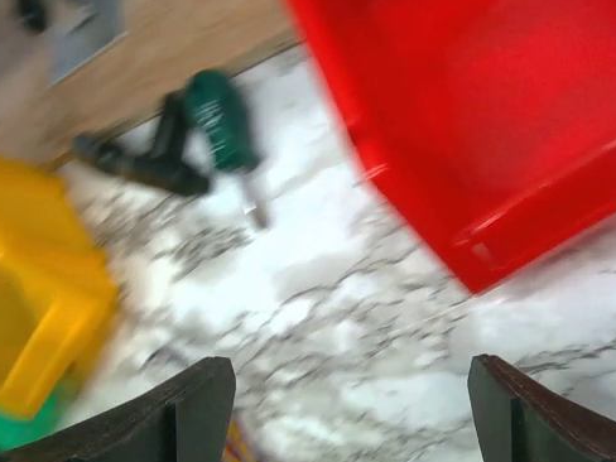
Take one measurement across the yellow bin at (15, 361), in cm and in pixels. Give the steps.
Actual size ≈ 18.4 cm
Edge pixels: (40, 171), (40, 408)
Size in pixels = 408 - 171 = 237 px
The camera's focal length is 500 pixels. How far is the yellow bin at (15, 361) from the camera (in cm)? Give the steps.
Distance = focal length · actual size / size in pixels = 500 · 18.4 / 237 = 38.8 cm
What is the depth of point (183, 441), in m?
0.109
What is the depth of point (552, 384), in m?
0.202
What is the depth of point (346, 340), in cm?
25.6
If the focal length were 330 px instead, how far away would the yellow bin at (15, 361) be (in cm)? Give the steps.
Distance = focal length · actual size / size in pixels = 330 · 18.4 / 237 = 25.6 cm
